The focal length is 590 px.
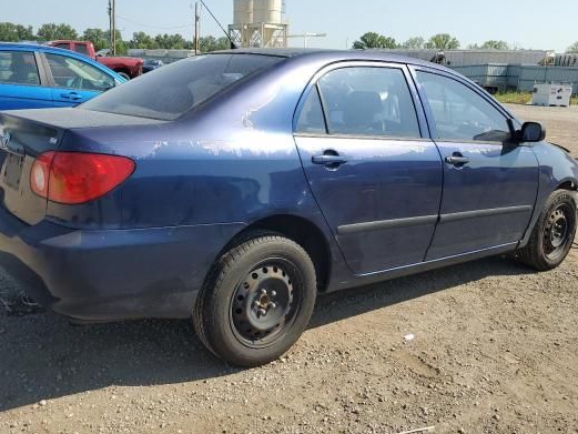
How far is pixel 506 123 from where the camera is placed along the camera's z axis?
432cm

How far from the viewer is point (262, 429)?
8.68 feet

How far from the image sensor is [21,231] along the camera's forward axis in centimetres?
269

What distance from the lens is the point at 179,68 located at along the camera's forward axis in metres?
3.65

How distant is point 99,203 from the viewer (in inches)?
98.0

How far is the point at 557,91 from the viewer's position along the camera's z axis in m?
30.9

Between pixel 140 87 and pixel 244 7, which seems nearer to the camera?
pixel 140 87

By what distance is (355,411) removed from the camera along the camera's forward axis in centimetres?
281

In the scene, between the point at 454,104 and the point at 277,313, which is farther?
the point at 454,104

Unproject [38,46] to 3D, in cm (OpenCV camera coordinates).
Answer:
(-327, -223, 767)

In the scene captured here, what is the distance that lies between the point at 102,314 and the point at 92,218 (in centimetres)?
45

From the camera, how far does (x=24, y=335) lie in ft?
10.8

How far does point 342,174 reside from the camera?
3.17 m

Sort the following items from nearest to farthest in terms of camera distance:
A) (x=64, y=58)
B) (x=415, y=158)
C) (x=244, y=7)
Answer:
(x=415, y=158)
(x=64, y=58)
(x=244, y=7)

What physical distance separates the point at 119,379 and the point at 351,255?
139 centimetres

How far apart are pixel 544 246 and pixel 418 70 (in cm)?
196

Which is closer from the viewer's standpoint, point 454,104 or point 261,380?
point 261,380

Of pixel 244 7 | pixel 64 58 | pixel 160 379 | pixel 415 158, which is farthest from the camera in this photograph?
pixel 244 7

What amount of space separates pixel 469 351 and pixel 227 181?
5.87ft

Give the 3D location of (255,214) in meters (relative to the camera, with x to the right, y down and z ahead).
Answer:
(-0.16, -0.01, 2.88)

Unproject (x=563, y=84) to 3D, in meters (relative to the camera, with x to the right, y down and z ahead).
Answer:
(14.37, -6.93, 31.05)

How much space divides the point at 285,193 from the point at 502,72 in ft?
143

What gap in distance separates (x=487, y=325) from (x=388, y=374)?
40.0 inches
